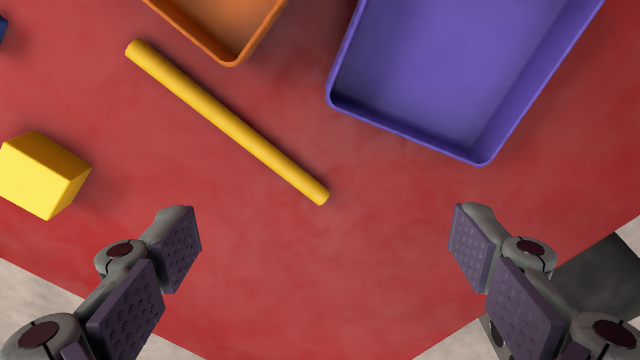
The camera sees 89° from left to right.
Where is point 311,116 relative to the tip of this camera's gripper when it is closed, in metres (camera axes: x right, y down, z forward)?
(-0.008, -0.069, 0.118)

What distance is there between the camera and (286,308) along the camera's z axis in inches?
13.92

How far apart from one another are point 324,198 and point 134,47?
0.174 m

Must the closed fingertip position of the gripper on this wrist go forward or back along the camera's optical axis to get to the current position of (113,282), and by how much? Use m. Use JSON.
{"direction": "back", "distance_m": 0.045}

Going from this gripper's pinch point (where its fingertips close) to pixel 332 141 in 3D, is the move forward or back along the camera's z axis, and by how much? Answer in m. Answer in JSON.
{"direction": "forward", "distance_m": 0.127}

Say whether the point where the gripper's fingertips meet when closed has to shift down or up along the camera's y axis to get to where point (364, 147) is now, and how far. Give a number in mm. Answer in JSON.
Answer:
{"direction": "up", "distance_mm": 46}

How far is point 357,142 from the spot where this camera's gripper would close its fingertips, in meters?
0.140

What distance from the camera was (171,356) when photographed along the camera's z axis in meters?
1.693

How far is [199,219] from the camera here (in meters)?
0.302

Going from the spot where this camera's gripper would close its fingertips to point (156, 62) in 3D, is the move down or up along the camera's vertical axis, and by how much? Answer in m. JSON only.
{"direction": "up", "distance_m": 0.101}

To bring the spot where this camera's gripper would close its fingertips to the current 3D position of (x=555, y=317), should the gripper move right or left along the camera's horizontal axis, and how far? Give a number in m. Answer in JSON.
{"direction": "right", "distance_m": 0.056}

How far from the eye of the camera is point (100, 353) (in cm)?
8.5

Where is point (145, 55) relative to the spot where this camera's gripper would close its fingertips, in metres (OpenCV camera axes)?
(-0.121, -0.104, 0.084)

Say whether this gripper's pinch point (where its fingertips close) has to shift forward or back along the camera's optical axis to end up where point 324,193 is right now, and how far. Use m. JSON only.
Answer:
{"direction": "forward", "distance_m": 0.134}

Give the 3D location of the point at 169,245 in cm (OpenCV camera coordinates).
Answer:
(-5.2, 2.3, 11.4)

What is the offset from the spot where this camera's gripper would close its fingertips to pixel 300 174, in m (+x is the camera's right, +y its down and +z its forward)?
(-0.017, -0.024, 0.126)

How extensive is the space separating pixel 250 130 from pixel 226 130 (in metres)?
0.018

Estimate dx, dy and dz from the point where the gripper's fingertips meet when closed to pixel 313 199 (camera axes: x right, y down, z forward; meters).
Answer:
(-0.007, -0.003, 0.135)

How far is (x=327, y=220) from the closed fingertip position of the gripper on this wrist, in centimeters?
16.3
